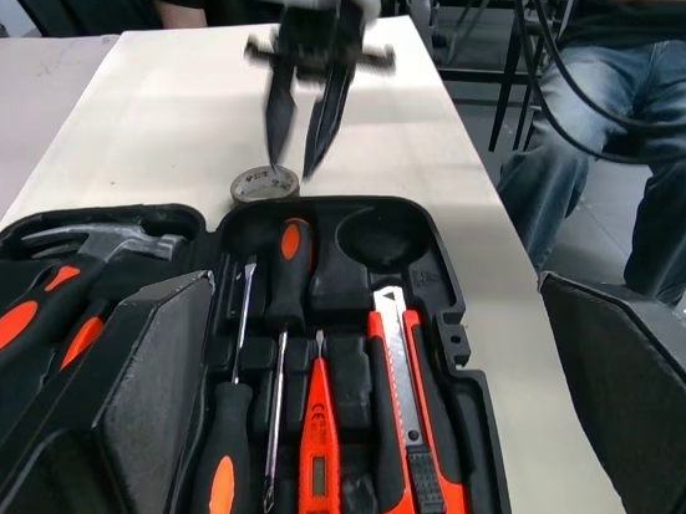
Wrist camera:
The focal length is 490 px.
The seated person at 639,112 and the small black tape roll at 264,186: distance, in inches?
33.5 inches.

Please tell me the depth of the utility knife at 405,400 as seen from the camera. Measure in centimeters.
23.2 centimeters.

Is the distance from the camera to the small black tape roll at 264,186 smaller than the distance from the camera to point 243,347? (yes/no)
No.

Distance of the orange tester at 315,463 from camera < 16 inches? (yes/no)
Yes.

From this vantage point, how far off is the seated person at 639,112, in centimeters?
92.3 centimeters.

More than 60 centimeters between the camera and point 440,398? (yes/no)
No.

